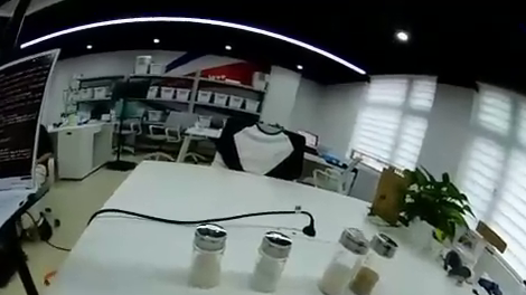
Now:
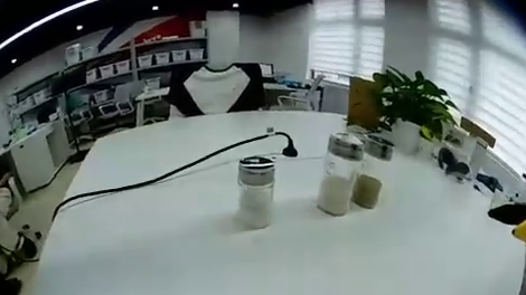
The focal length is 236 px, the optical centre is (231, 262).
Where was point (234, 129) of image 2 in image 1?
[267, 195]
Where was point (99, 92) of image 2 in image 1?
[153, 111]
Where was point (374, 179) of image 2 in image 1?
[374, 272]
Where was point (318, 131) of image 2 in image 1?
[340, 216]
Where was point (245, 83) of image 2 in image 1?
[288, 152]
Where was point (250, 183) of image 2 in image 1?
[268, 254]
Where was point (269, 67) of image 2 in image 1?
[314, 138]
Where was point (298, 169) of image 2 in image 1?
[311, 249]
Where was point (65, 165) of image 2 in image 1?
[101, 168]
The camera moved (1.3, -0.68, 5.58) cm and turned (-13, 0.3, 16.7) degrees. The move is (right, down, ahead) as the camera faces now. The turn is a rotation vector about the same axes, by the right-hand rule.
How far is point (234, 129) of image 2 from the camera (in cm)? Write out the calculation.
Same point in image 1: (267, 195)
Lens distortion: too large to triangulate
Depth by eye ~ 68.6 cm
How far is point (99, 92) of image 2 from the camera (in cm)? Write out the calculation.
Same point in image 1: (153, 111)
Lens distortion: too large to triangulate
Depth by eye ~ 316.0 cm
